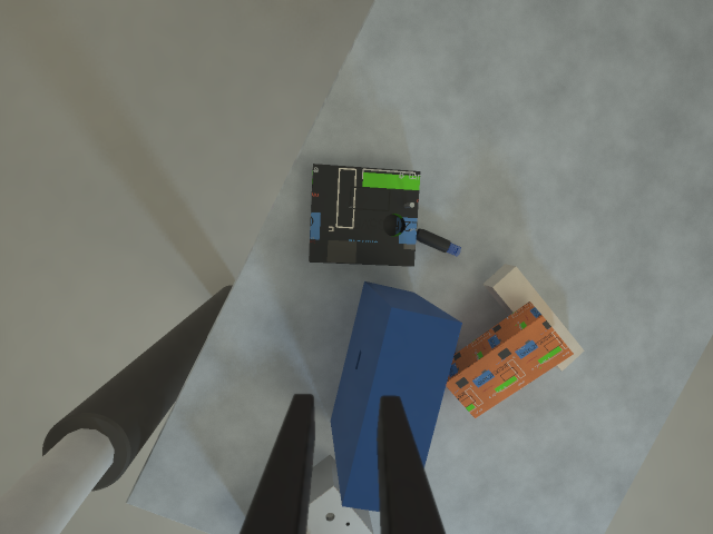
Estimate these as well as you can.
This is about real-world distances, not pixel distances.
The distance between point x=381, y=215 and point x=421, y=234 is 5.5 cm.
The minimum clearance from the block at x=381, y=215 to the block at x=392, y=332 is 2.2 cm.
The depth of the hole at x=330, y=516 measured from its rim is 0.6 cm.
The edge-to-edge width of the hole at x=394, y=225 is 2.5 cm.
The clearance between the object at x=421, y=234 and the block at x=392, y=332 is 5.7 cm.
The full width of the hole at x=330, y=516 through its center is 1.0 cm.
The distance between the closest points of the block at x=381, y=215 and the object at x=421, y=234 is 0.4 cm.
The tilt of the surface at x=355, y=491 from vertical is 90°.
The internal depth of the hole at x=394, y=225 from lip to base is 1.7 cm.
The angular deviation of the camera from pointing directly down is 9°.
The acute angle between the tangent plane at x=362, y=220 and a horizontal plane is 0°.
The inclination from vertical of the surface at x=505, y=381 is 75°.
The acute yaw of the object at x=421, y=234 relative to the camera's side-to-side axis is 23°.
